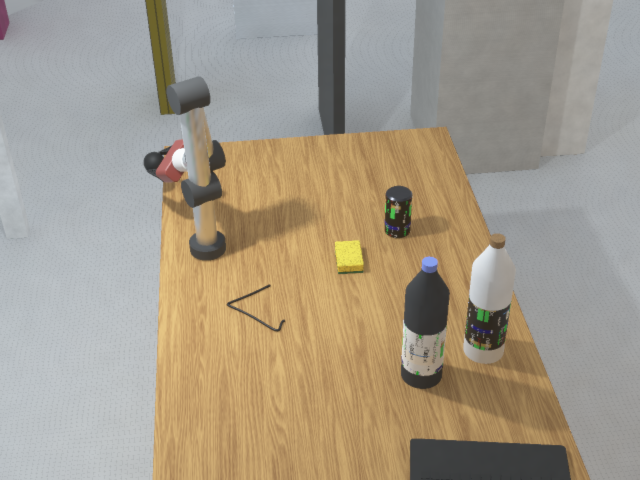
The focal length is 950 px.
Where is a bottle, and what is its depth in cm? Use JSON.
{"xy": [489, 303], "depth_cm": 195.1}
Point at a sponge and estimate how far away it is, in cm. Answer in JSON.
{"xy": [349, 257], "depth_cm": 230.5}
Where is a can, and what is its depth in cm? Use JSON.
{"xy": [398, 211], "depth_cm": 234.8}
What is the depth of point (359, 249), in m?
2.329
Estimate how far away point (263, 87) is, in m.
4.364
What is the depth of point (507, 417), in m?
1.938
